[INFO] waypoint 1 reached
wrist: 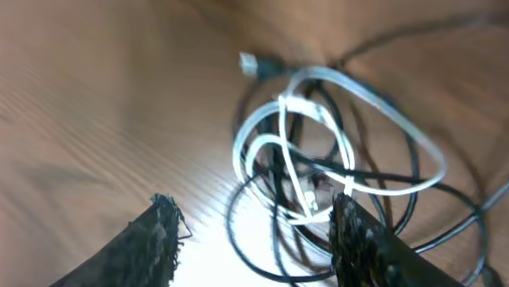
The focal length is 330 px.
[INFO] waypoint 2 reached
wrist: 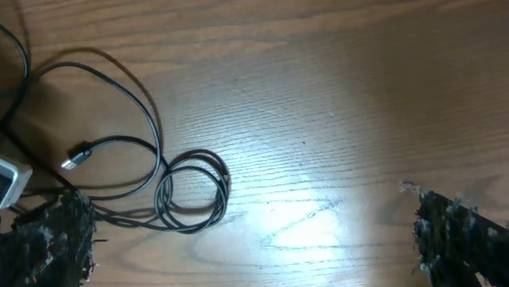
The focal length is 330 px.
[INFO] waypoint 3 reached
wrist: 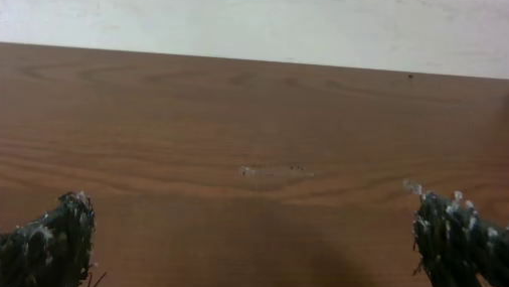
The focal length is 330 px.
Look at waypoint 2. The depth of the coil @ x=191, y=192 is 375 mm.
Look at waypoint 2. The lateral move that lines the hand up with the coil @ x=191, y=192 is 65 mm to the left.
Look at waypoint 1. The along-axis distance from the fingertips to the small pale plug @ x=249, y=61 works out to 204 mm.
